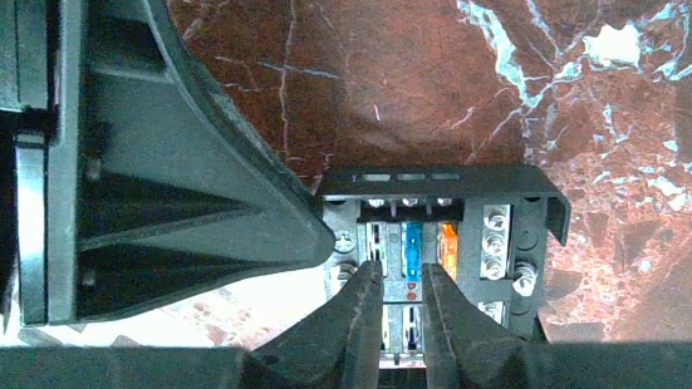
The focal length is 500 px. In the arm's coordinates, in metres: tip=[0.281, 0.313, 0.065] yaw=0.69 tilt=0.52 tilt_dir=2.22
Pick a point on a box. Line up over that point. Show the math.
Box: at (433, 180)
Going straight down, the gripper lands at: (387, 234)
Offset right in the image: about 0.016 m
Offset up in the image: about 0.019 m
Image right, in the arm's axes = (cos(yaw), sin(yaw)) = (cos(0.69), sin(0.69)) = (0.771, 0.637)
Image up, in the arm's axes = (-sin(yaw), cos(yaw)) = (-0.637, 0.771)
Move = offset right * image right + offset up * image up = 0.016 * (0.771, 0.637) + 0.019 * (-0.637, 0.771) = (0.000, 0.025) m
Goal = tip + move = (0.281, 0.313) + (0.000, 0.025) = (0.281, 0.338) m
Distance to move = sqrt(0.000^2 + 0.025^2) = 0.025 m
Lined up to begin with (within 0.02 m)? 0.025 >= 0.02, so no
